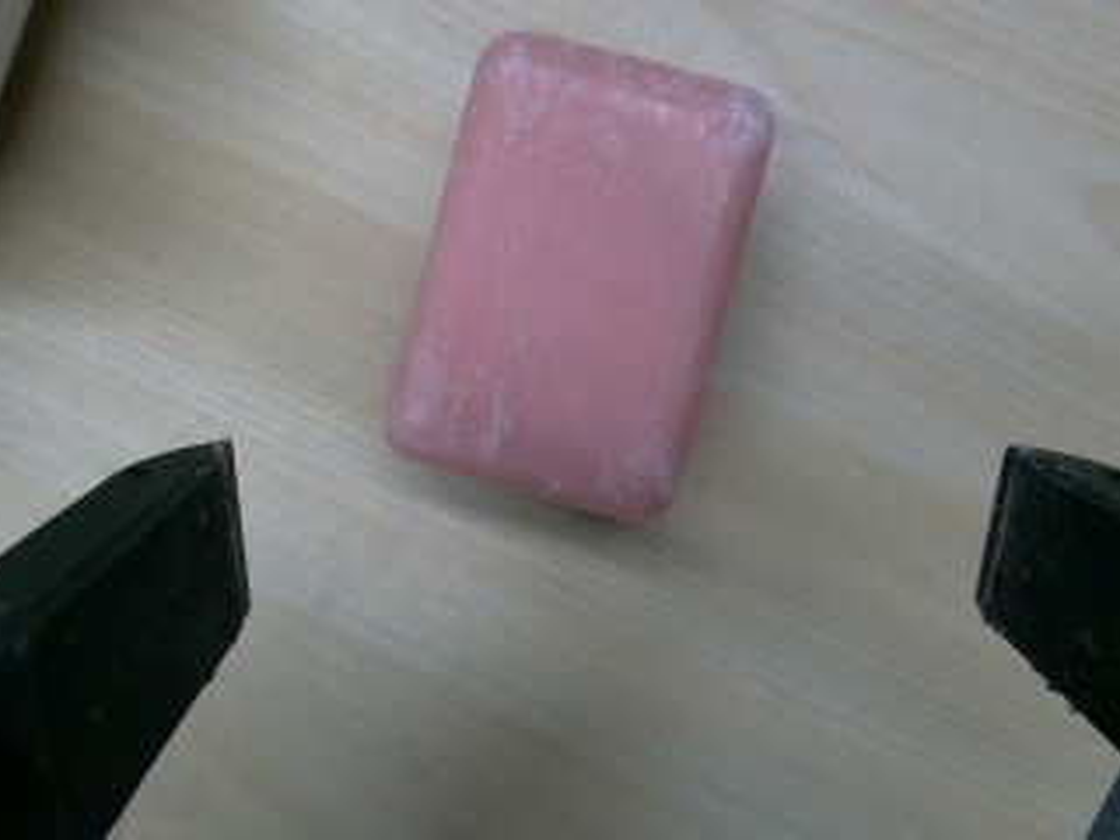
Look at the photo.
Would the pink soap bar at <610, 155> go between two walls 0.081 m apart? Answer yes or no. yes
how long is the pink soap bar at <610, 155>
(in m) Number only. 0.073
